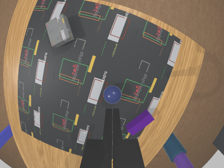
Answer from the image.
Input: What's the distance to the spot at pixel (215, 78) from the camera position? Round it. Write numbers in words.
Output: one hundred sixteen centimetres
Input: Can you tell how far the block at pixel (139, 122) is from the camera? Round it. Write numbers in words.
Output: twenty-six centimetres
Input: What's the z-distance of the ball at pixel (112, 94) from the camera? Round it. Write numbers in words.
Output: twenty-two centimetres
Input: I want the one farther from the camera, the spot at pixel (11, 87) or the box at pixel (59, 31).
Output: the spot at pixel (11, 87)
